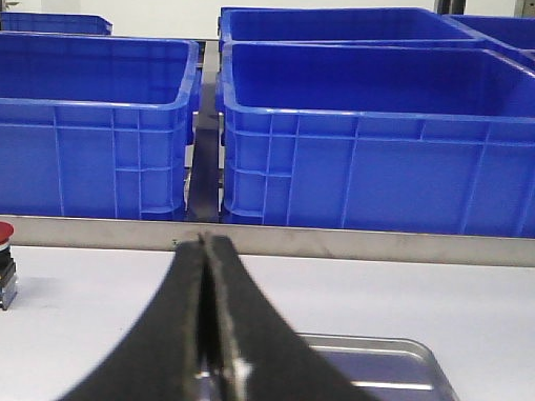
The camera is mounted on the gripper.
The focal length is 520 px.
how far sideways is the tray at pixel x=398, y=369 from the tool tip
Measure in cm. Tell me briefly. Close to 15.8 centimeters to the right.
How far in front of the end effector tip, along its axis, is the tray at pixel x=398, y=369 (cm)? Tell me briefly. The tray at pixel x=398, y=369: 22.9 centimeters.
